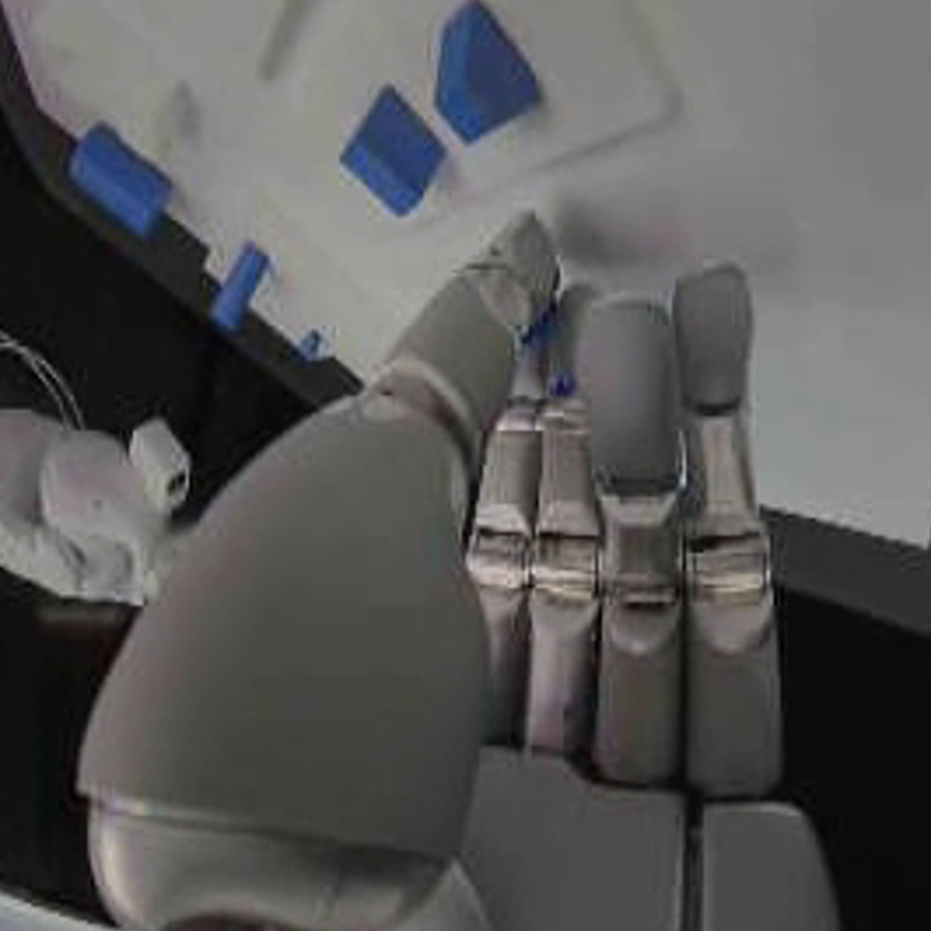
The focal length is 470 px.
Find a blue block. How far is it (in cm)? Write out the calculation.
Position in the image: (484, 82)
Opposite edges: (445, 29), (505, 120)
Apparent size = sqrt((505 - 445)**2 + (120 - 29)**2) = 109 px
True size ~ 1.9 cm
Distance = focal length * true size / apparent size = 470 * 1.9 / 109 = 8.2 cm
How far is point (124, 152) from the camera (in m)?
0.221
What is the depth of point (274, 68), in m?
0.121
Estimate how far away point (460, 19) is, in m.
0.074
